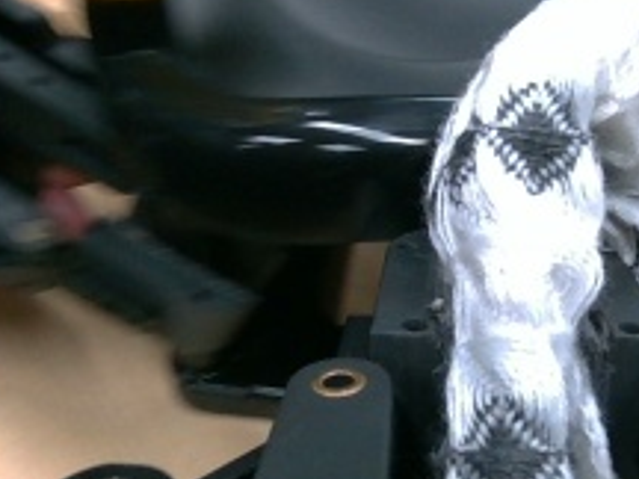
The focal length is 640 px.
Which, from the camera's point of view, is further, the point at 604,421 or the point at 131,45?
the point at 131,45

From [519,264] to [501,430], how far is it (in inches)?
0.75

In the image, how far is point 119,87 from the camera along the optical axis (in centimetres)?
13.7

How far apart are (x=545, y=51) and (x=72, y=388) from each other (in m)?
0.172

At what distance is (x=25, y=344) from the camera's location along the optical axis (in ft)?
0.700

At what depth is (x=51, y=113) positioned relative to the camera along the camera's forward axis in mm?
171

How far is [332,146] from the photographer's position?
0.111 m

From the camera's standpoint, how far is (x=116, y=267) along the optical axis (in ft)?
0.489

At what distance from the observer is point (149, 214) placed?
15.9 cm

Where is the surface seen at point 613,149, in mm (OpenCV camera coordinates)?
(41, -13, 85)

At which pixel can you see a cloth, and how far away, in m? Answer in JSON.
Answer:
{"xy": [587, 205], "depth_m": 0.073}

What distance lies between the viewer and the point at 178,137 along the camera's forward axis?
131 millimetres

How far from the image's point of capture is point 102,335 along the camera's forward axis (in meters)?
0.215

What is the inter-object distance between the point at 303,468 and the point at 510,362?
25mm

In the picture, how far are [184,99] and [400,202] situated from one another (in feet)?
0.161

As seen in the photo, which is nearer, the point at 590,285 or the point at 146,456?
the point at 590,285

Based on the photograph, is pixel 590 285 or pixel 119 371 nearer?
pixel 590 285

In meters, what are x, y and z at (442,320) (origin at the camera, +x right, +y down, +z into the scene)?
(0.016, 0.011, 0.082)
